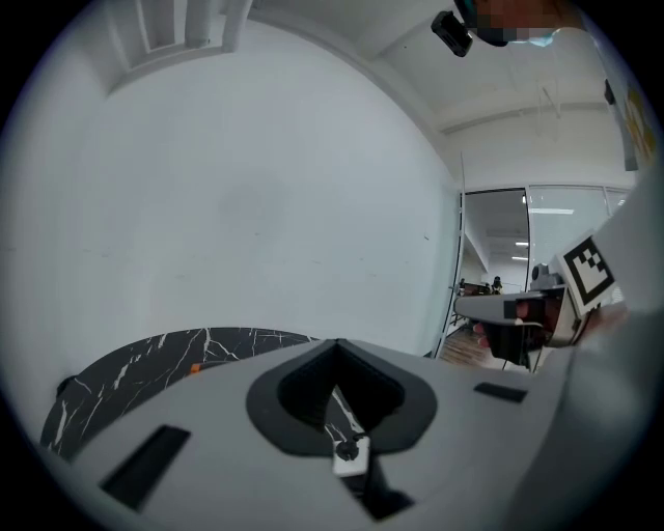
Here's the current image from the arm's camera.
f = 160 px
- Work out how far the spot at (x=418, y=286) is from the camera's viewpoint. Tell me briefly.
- In this image, the depth of the spot at (x=418, y=286) is roughly 1.188 m.
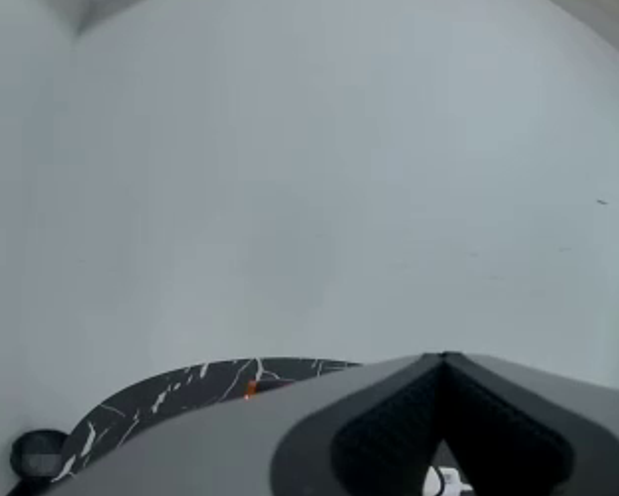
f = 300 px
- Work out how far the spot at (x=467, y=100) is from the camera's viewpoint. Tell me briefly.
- In this image, the depth of the spot at (x=467, y=100) is roughly 0.874 m.
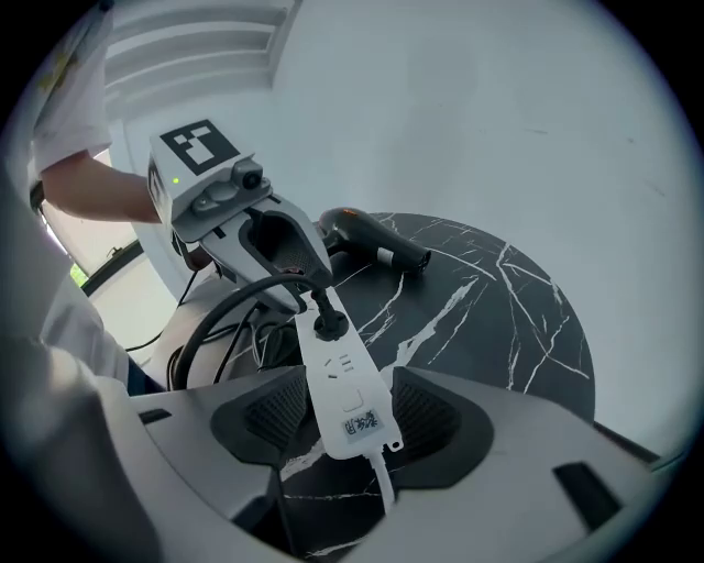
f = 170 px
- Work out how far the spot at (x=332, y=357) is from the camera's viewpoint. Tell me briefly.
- In this image, the depth of the spot at (x=332, y=357) is roughly 0.131 m.
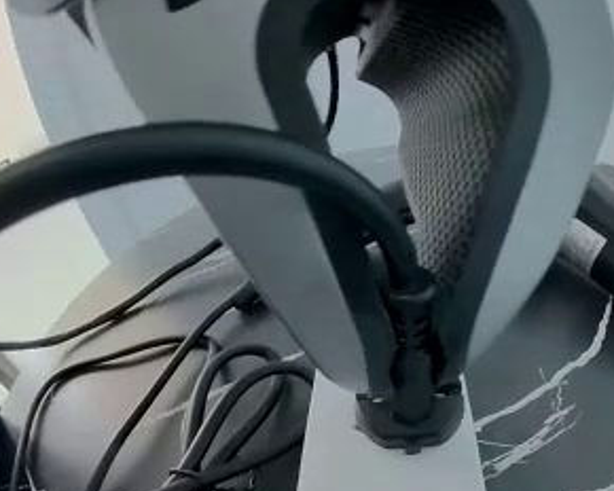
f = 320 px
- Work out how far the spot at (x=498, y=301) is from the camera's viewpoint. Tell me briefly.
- In this image, the depth of the spot at (x=498, y=301) is roughly 0.059 m.
